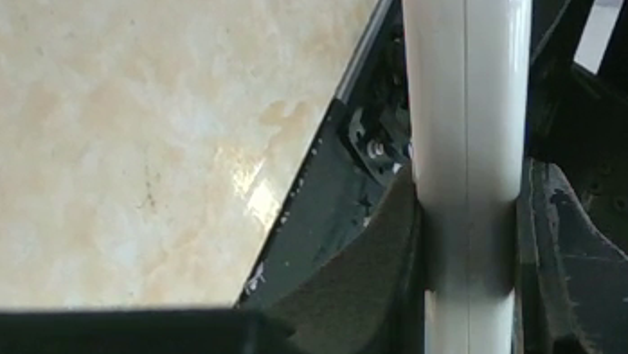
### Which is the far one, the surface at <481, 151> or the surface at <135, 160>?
The surface at <135, 160> is the farther one.

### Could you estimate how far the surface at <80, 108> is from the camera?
Roughly 14.9 inches.

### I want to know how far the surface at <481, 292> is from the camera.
Close to 5.0 inches.

